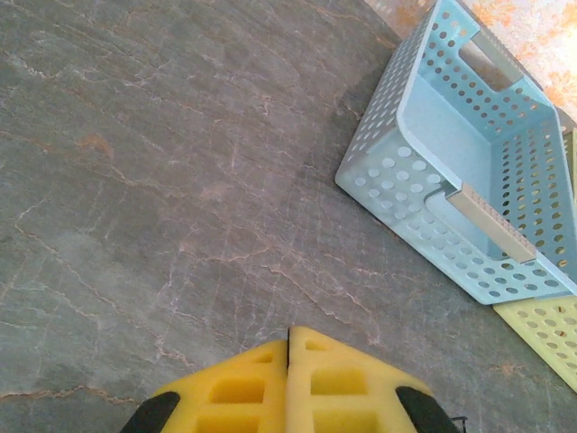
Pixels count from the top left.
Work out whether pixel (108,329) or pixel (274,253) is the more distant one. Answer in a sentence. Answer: Of pixel (108,329) and pixel (274,253), the one sitting further away is pixel (274,253).
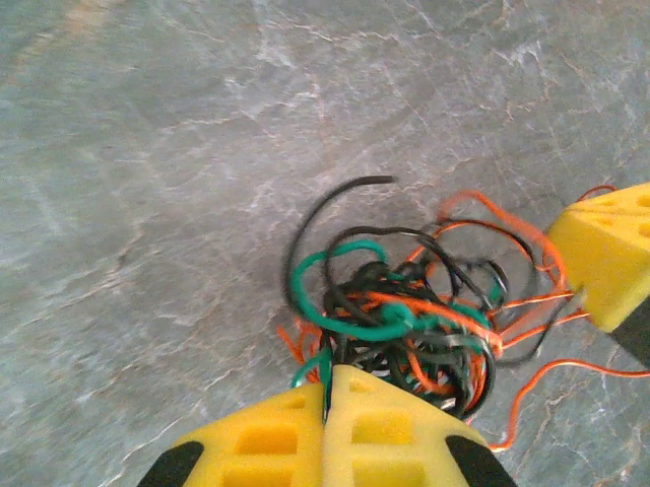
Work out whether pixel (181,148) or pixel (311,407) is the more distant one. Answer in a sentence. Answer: Of pixel (181,148) and pixel (311,407), the one sitting further away is pixel (181,148).
